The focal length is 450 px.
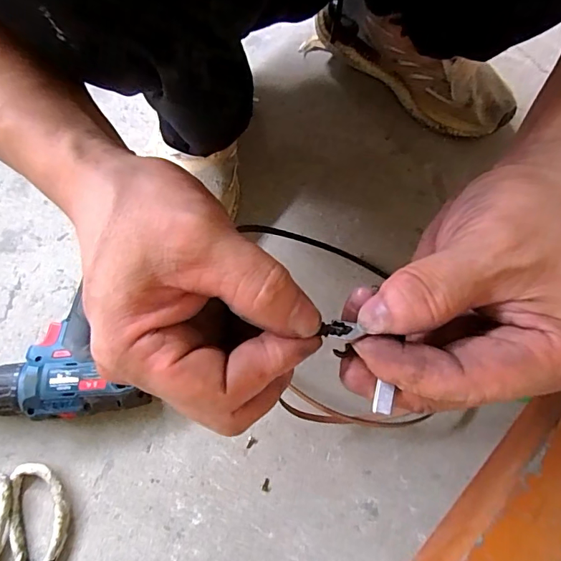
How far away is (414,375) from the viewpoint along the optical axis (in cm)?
17.4

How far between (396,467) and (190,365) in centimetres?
31.9

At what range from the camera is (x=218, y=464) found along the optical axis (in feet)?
1.34

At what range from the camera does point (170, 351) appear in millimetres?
167

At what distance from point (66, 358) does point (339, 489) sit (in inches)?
10.70

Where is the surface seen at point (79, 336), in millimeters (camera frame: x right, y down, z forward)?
(-191, 52, 405)

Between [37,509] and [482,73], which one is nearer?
[37,509]

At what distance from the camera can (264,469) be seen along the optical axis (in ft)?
1.34

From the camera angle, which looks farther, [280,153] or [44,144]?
[280,153]

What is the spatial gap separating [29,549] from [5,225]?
335mm

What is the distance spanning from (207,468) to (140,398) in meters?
0.09

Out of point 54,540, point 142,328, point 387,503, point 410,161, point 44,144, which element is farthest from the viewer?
point 410,161

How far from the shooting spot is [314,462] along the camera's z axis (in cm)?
41.5

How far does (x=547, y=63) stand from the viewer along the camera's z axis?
2.287 ft

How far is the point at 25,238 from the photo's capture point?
0.48m

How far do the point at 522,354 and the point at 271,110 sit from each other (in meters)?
0.52

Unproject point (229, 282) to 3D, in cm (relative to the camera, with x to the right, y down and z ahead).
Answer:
(-2.0, 0.0, 16.6)

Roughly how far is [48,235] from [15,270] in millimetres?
53

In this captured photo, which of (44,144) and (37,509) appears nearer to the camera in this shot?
(44,144)

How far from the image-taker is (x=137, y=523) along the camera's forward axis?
380mm

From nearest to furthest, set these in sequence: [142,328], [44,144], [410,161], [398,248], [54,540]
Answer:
[142,328], [44,144], [54,540], [398,248], [410,161]

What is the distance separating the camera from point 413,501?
0.41 meters

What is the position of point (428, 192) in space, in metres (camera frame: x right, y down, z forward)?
(0.173, -0.107, 0.557)
